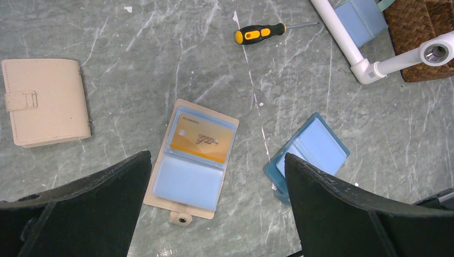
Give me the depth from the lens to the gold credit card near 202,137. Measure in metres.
Looks like 0.351 m.
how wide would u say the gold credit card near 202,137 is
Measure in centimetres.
Just about 5.5 cm.
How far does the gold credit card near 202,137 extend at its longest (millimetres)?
That's around 85 mm.
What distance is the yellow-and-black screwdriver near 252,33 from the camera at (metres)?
Approximately 0.385 m.
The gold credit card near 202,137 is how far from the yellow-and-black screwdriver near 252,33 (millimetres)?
My estimate is 194 mm.
